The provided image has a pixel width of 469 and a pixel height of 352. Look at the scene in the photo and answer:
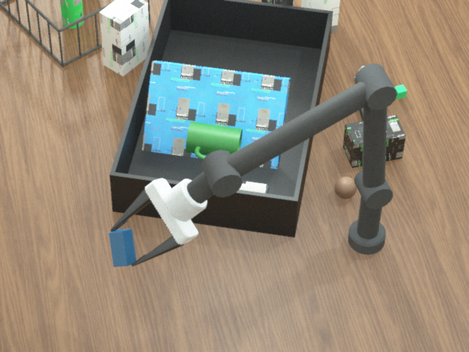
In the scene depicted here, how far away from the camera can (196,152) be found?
297.3 cm

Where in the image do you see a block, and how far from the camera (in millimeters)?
[122, 247], 2680 millimeters

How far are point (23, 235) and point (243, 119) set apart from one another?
54.1 cm

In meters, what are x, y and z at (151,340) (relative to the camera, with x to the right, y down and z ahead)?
(-0.167, 0.331, 2.779)

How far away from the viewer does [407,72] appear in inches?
130.01

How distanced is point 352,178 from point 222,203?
0.333m

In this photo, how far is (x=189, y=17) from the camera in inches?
131.68

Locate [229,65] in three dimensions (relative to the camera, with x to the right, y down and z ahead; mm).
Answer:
(-11, -264, 3305)

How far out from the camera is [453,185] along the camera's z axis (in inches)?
120.71

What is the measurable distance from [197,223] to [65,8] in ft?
2.293

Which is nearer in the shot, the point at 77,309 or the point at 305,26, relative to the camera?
the point at 77,309

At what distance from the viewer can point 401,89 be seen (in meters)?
3.235

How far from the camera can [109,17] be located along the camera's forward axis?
316.7cm

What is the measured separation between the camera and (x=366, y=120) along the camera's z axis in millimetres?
2651

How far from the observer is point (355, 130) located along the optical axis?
10.067 feet

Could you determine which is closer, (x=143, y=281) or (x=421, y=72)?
(x=143, y=281)

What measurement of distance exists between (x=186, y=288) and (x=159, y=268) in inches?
3.04
